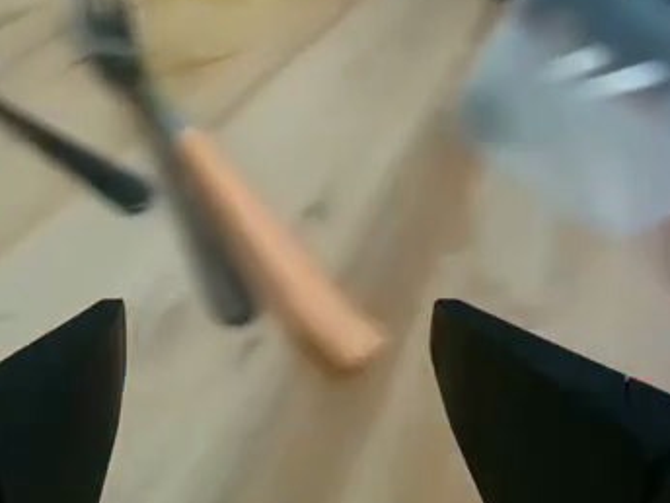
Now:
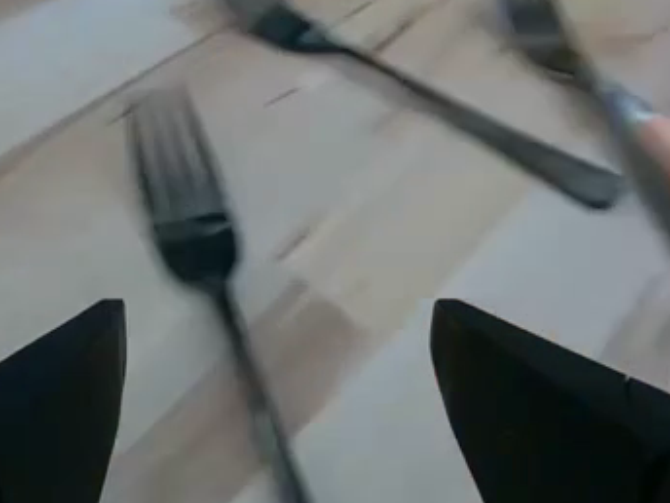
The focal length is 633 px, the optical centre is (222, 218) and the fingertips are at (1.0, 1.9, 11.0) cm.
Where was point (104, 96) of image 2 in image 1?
out of view
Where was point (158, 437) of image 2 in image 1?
out of view
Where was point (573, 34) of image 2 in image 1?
[143, 52]
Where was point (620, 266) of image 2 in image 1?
[137, 264]
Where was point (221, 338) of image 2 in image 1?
out of view
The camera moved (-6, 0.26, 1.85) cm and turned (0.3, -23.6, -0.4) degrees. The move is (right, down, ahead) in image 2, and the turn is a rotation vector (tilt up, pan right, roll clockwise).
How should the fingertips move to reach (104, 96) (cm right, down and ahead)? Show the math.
Same point in image 1: out of view, so can't triangulate
Depth by eye ≈ 22.9 cm
Right of the camera = (x - centre x) * depth / focal length = (104 - 222) * 22.9 / 633 = -4.3 cm
Down from the camera = (y - centre y) * depth / focal length = (96 - 218) * 22.9 / 633 = -4.4 cm
Offset = (right, down, depth) - fingertips = (-4.3, -4.4, 22.9) - (1.0, 1.9, 11.0) = (-5.3, -6.3, 11.9) cm
Would closing now pinch that exact spot? no
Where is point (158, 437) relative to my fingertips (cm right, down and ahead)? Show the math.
Same point in image 1: out of view, so can't triangulate
Depth by eye ≈ 15.5 cm
Right of the camera = (x - centre x) * depth / focal length = (158 - 222) * 15.5 / 633 = -1.6 cm
Down from the camera = (y - centre y) * depth / focal length = (437 - 218) * 15.5 / 633 = 5.4 cm
Offset = (right, down, depth) - fingertips = (-1.6, 5.4, 15.5) - (1.0, 1.9, 11.0) = (-2.6, 3.5, 4.5) cm
Would closing now pinch that exact spot? no
